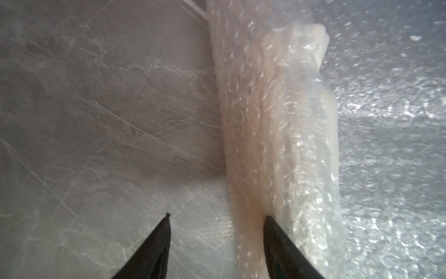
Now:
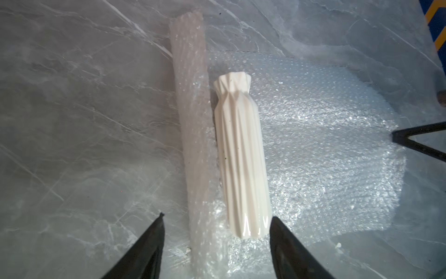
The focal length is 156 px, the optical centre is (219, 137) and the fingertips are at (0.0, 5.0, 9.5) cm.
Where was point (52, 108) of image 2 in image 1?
[53, 103]
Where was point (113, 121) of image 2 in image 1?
[120, 119]
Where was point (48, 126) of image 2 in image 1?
[52, 126]
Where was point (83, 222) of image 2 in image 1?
[96, 241]
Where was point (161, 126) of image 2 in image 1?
[181, 126]
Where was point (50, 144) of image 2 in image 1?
[55, 148]
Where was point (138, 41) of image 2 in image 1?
out of view
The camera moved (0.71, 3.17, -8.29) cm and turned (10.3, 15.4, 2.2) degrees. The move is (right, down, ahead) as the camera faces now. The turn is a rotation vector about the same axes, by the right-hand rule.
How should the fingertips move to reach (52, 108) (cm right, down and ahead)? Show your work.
In image 1: (53, 103)
Lens distortion: small
Without the rotation = (53, 103) rotated by (-10.3, -15.4, -2.2) degrees = (-70, 133)
Disparity in x = -70 - 52 = -122 px
Pixels from centre = -70 - 219 = -289 px
Depth = (focal length × move right - pixels from centre × move ahead) / disparity = (156 × 0.71 - (-289) × (-8.29)) / (-122) = (110.76 - 2395.81) / (-122) = -2285.05 / (-122) = 18.7 cm
Right of the camera ≈ -20.1 cm
Down from the camera ≈ -3.3 cm
Offset = (right, down, depth) - fingertips = (-20.1, -3.3, 18.7) - (0.0, 5.0, 9.5) = (-20.1, -8.3, 9.2) cm
Between the fingers? no
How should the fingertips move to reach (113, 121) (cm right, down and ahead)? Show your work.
In image 1: (120, 119)
Lens distortion: small
Without the rotation = (120, 119) rotated by (-10.3, -15.4, -2.2) degrees = (47, 152)
Disparity in x = 47 - 113 = -66 px
Pixels from centre = 47 - 219 = -172 px
Depth = (focal length × move right - pixels from centre × move ahead) / disparity = (156 × 0.71 - (-172) × (-8.29)) / (-66) = (110.76 - 1425.88) / (-66) = -1315.12 / (-66) = 19.9 cm
Right of the camera ≈ -13.5 cm
Down from the camera ≈ -1.9 cm
Offset = (right, down, depth) - fingertips = (-13.5, -1.9, 19.9) - (0.0, 5.0, 9.5) = (-13.5, -6.9, 10.4) cm
Between the fingers? no
